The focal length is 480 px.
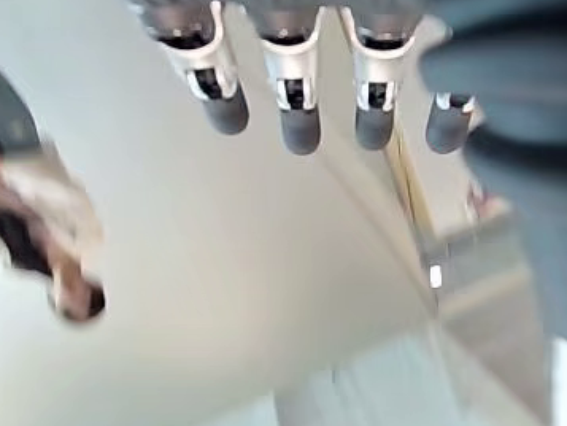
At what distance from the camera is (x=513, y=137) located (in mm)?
66

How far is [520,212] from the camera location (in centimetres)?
6.9

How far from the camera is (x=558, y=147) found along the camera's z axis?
0.061 meters

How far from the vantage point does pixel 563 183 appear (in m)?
0.060

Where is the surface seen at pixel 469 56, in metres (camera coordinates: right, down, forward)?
(0.026, -0.022, 0.063)

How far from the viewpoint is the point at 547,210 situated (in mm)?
64

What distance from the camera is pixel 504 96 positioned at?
0.063m

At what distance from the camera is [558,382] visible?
0.303ft

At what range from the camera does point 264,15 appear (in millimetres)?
164

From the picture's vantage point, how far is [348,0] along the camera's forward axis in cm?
9.7
